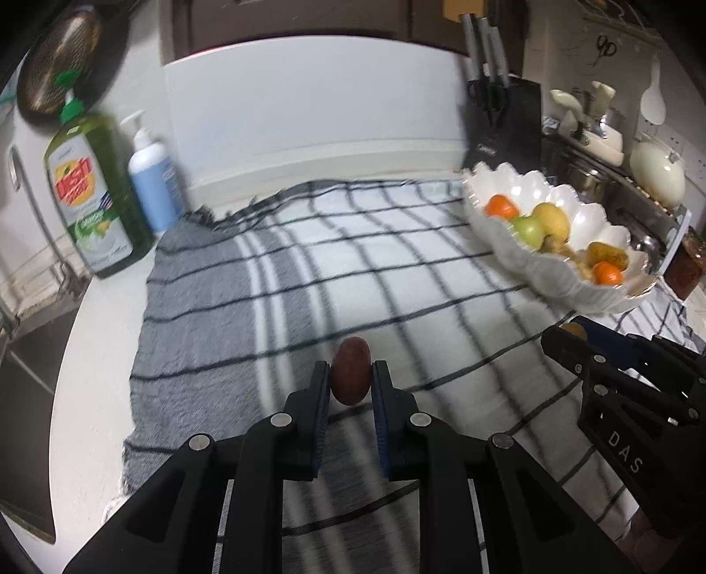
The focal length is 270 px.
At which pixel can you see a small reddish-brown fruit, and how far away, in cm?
(351, 371), 11.3 cm

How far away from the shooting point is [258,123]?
32.3 centimetres

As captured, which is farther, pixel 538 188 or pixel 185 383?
pixel 538 188

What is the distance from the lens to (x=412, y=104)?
1.229 feet

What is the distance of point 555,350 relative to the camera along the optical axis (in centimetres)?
12.1

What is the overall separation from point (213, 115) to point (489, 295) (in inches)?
16.60

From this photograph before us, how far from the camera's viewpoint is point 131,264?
281mm

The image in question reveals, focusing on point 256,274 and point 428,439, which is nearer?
point 428,439

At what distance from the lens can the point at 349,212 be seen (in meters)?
0.34

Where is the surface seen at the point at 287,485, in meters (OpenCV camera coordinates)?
(-0.037, 0.109, 0.131)

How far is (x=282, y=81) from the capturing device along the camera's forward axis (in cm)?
28.8

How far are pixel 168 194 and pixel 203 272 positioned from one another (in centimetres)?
14.1

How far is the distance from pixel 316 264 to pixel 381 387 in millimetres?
189

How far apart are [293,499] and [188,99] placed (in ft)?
1.50

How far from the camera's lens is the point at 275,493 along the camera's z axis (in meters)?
0.05

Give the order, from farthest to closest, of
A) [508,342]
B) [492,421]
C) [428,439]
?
[508,342]
[492,421]
[428,439]

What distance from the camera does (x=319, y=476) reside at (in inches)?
5.34

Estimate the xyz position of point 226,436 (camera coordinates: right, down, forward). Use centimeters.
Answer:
(-8.1, 9.0, 14.9)
